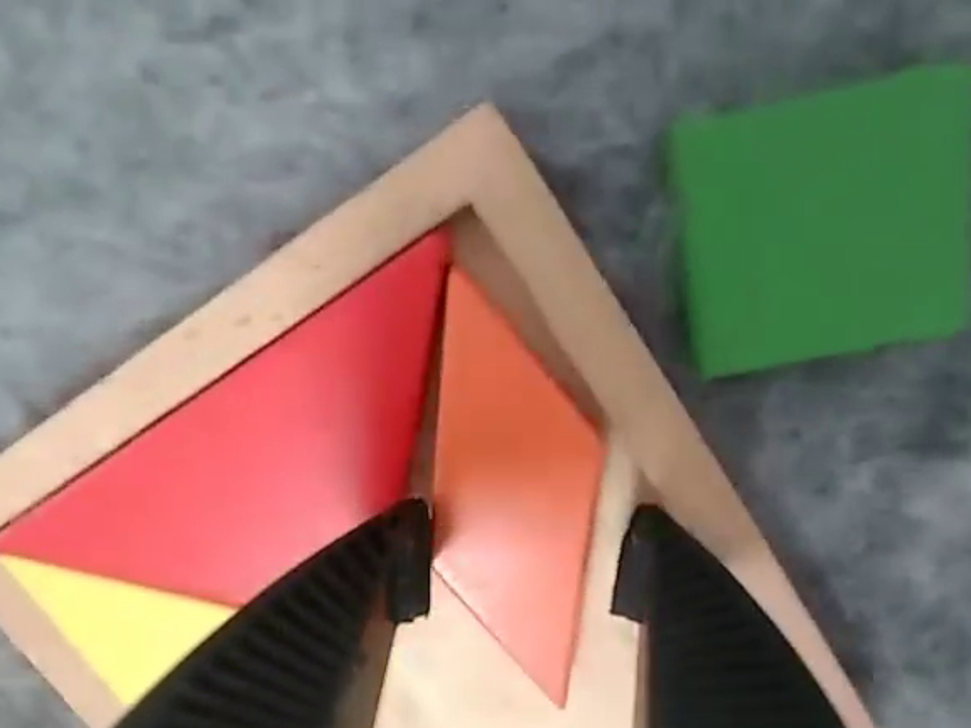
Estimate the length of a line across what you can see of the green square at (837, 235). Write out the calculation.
Actual size ≈ 3.5 cm
Edges: (812, 93), (858, 351)
Size in pixels = √((858 − 812)² + (351 − 93)²) = 262 px
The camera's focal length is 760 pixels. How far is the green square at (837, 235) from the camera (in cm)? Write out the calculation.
Depth = focal length × actual size / size in pixels = 760 × 3.5 / 262 = 10.2 cm
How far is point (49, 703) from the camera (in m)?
0.156
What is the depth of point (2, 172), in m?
0.124
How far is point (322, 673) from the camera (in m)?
0.088
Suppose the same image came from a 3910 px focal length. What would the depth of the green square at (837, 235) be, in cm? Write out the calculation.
Depth = focal length × actual size / size in pixels = 3910 × 3.5 / 262 = 52.2 cm
